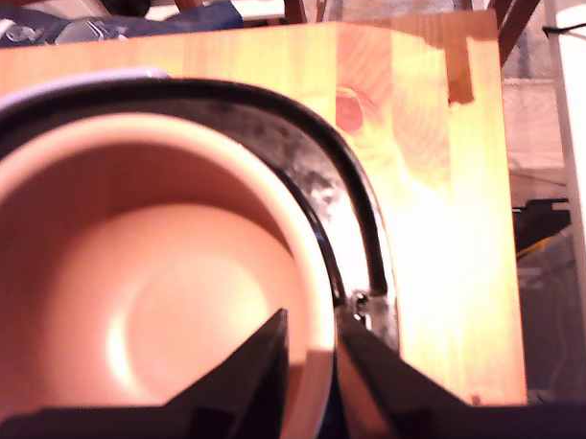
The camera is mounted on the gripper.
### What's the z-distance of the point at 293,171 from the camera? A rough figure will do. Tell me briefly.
About 18 cm from the camera.

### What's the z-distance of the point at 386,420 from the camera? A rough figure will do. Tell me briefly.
About 8 cm from the camera.

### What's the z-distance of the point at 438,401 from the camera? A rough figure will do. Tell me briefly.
About 8 cm from the camera.

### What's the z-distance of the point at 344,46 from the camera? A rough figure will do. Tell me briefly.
About 35 cm from the camera.

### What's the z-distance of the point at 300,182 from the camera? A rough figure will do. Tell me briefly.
About 17 cm from the camera.

